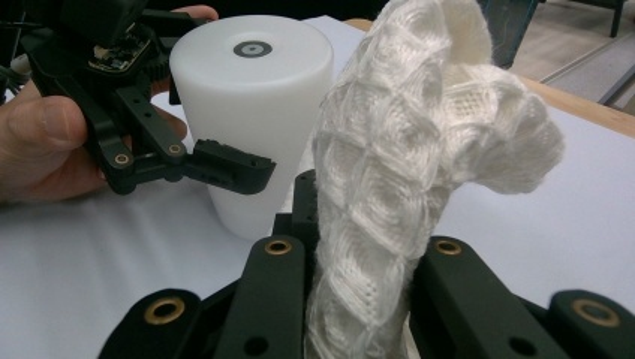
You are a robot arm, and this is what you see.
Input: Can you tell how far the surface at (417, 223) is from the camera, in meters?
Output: 0.065 meters.
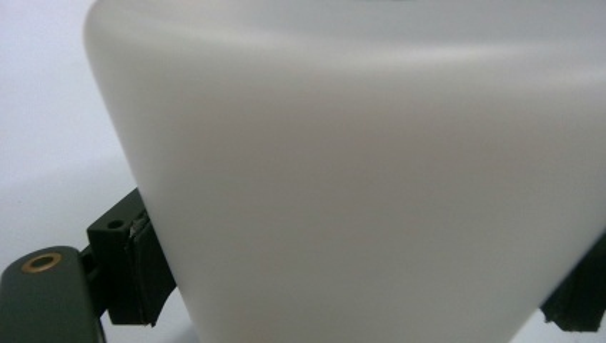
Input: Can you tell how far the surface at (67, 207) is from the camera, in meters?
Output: 0.145 meters.
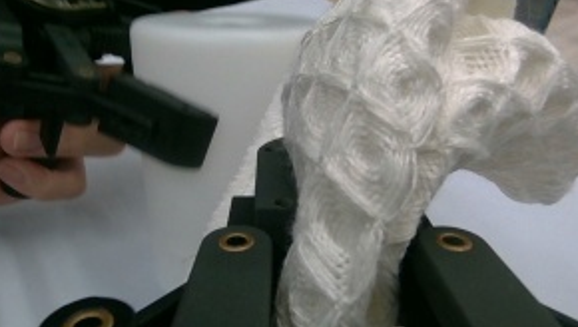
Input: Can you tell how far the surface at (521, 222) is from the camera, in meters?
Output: 0.292 meters.
